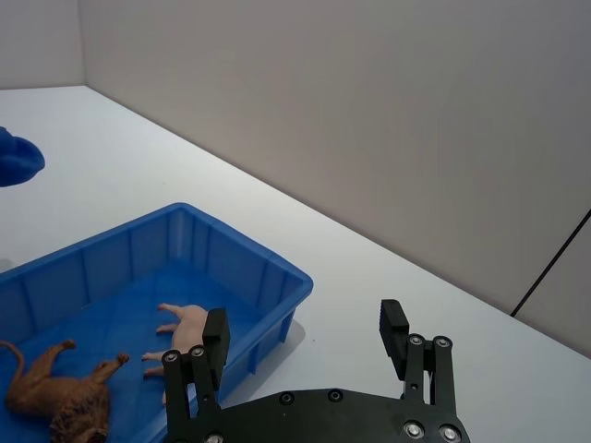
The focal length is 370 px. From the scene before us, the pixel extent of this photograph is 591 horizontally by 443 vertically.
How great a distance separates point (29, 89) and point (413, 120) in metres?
0.778

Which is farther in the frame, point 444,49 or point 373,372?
point 444,49

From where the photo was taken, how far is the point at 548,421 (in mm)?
351

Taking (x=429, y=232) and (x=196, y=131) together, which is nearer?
(x=429, y=232)

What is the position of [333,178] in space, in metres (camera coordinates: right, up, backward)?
(0.063, 0.068, -0.570)

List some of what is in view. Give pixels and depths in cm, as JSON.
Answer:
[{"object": "pig", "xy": [189, 330], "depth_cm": 31.1}]

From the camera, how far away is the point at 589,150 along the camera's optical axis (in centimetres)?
37.3

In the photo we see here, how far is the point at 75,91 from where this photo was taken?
791 mm

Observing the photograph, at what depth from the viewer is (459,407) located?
34.2cm

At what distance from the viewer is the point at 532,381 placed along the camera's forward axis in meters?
0.389

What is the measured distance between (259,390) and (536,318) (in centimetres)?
37.5

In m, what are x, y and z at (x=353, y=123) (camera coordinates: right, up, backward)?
(0.085, 0.141, -0.519)

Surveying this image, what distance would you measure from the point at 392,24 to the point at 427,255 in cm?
31.0

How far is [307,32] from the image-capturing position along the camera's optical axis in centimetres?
50.9

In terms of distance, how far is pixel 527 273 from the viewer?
17.77 inches

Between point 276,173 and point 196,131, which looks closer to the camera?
point 276,173

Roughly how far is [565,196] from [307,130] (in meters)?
0.346

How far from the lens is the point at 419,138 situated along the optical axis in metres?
0.472
